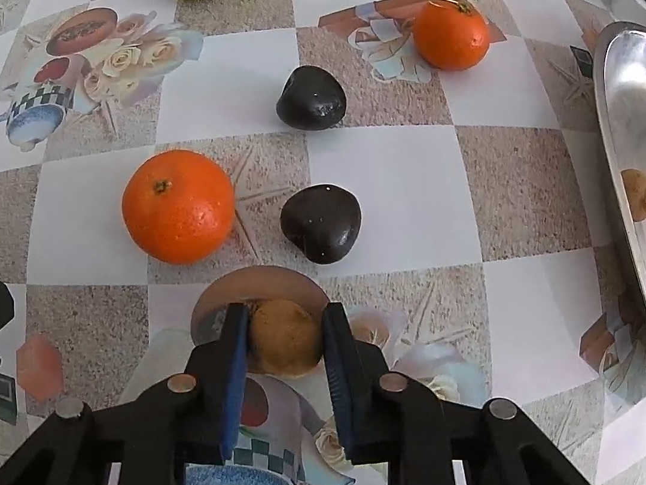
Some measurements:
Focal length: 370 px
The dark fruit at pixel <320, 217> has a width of 2.6 cm.
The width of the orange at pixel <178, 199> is 3.8 cm.
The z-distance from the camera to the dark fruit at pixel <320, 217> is 12.0 cm.
